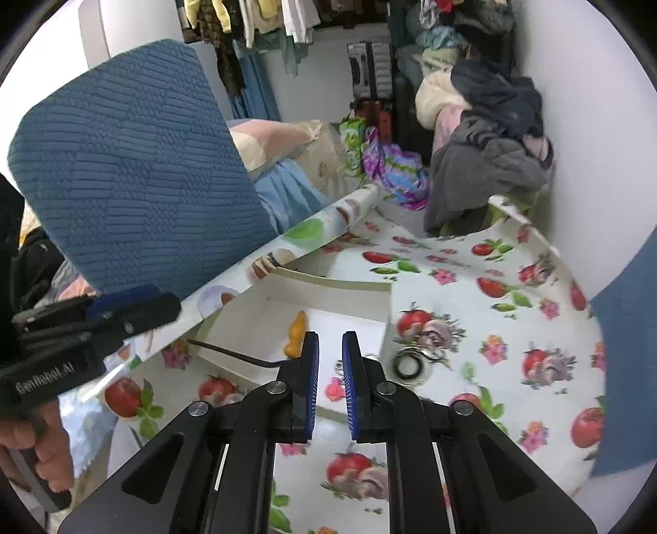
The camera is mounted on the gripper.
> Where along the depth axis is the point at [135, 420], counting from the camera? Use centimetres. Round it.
27 centimetres
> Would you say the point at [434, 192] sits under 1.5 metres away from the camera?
Yes
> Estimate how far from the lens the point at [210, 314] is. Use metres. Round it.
0.31 metres
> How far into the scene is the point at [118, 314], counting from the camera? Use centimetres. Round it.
10 centimetres
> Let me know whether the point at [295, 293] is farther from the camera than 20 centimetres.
Yes
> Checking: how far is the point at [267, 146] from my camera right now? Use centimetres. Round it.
50 centimetres
